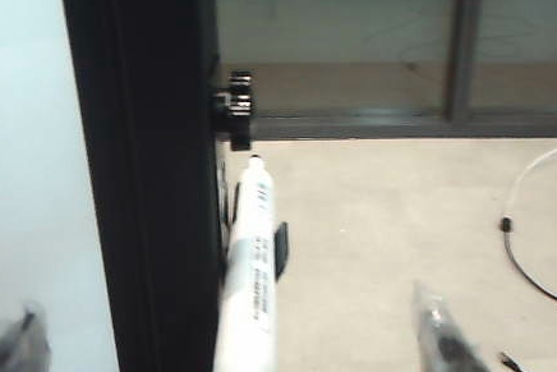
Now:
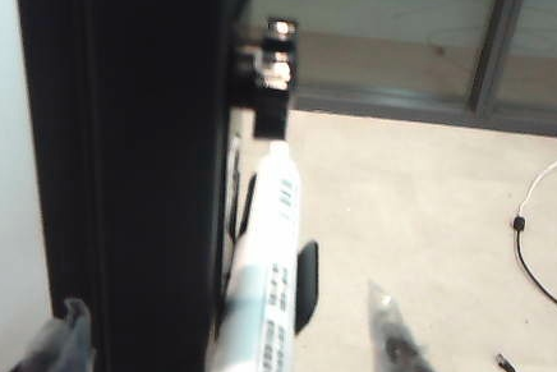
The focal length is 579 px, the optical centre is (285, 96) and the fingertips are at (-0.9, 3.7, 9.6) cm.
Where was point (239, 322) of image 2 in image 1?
[236, 272]
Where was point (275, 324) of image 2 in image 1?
[260, 270]
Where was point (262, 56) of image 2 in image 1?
[230, 98]
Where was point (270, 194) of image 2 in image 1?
[250, 194]
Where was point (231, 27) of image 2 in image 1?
[208, 81]
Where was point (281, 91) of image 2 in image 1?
[246, 117]
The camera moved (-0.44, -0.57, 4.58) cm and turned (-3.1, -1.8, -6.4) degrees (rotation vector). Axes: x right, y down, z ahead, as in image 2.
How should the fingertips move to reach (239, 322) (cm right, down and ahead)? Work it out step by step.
Same point in image 1: (236, 272)
Lens distortion: small
Corrected for the turn = (236, 272) rotated by (3.1, 1.8, 6.4) degrees = (238, 233)
Parallax in y = 233 - 322 = -89 px
Pixels from centre = 233 - 96 = 137 px
Depth = (focal length * move down - pixels from centre * move ahead) / parallax = (579 * (-0.57) - 137 * 4.58) / (-89) = (-330.03 - 627.46) / (-89) = -957.49 / (-89) = 10.8 cm
Right of the camera = (x - centre x) * depth / focal length = (239 - 285) * 10.8 / 579 = -0.9 cm
Down from the camera = (y - centre y) * depth / focal length = (322 - 96) * 10.8 / 579 = 4.2 cm
From the fingertips = (right, down, depth) - fingertips = (-0.9, 4.2, 10.8) - (-0.9, 3.7, 9.6) = (0.0, 0.5, 1.2) cm
Between the fingers? maybe
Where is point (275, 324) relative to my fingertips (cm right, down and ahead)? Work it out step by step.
Same point in image 1: (260, 270)
Lens distortion: small
Corrected for the turn = (260, 270) rotated by (3.1, 1.8, 6.4) degrees = (261, 233)
Parallax in y = 233 - 324 = -91 px
Pixels from centre = 233 - 96 = 137 px
Depth = (focal length * move down - pixels from centre * move ahead) / parallax = (579 * (-0.57) - 137 * 4.58) / (-91) = (-330.03 - 627.46) / (-91) = -957.49 / (-91) = 10.5 cm
Right of the camera = (x - centre x) * depth / focal length = (275 - 285) * 10.5 / 579 = -0.2 cm
Down from the camera = (y - centre y) * depth / focal length = (324 - 96) * 10.5 / 579 = 4.1 cm
From the fingertips = (right, down, depth) - fingertips = (-0.2, 4.1, 10.5) - (-0.9, 3.7, 9.6) = (0.7, 0.4, 0.9) cm
Between the fingers? maybe
